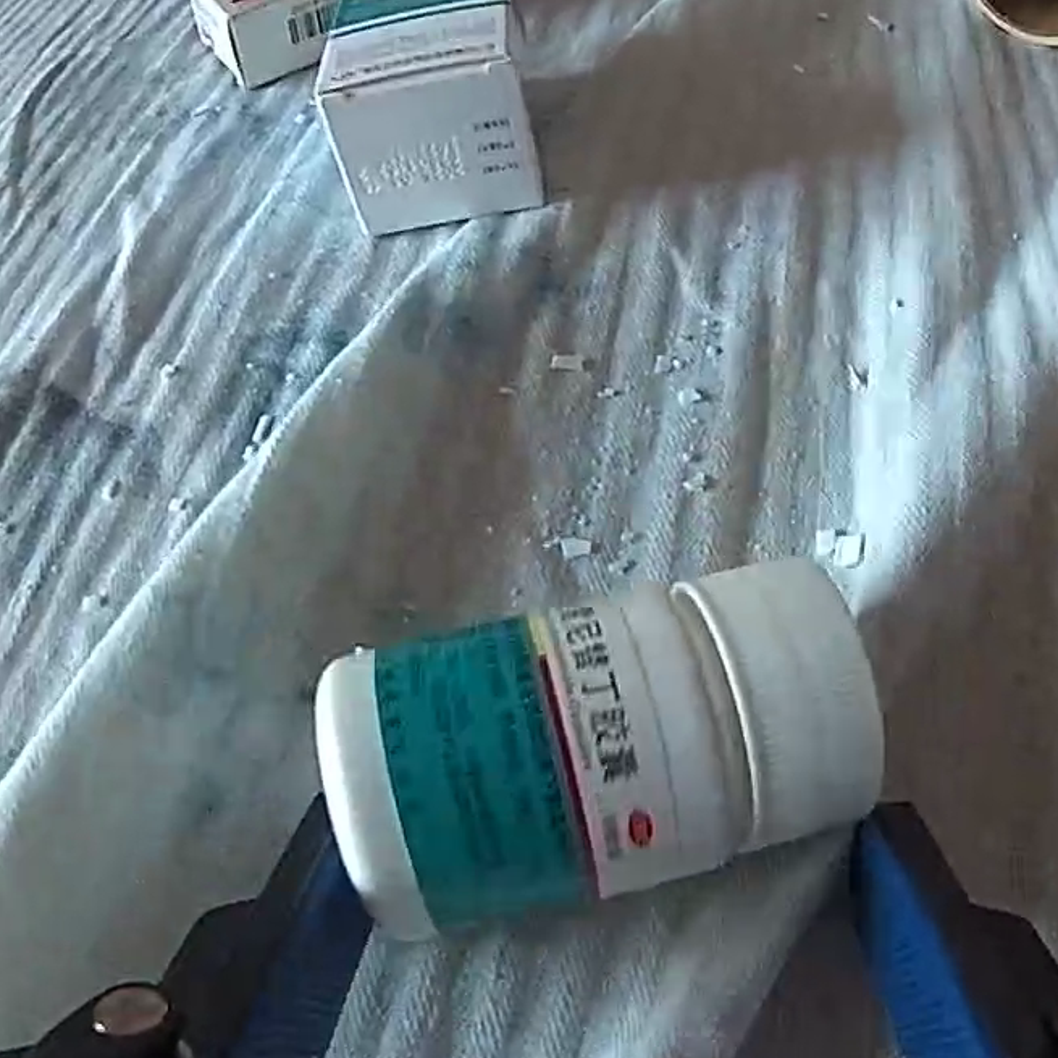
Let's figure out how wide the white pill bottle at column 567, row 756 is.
approx. 3.1 cm
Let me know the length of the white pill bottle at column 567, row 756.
approx. 5.8 cm
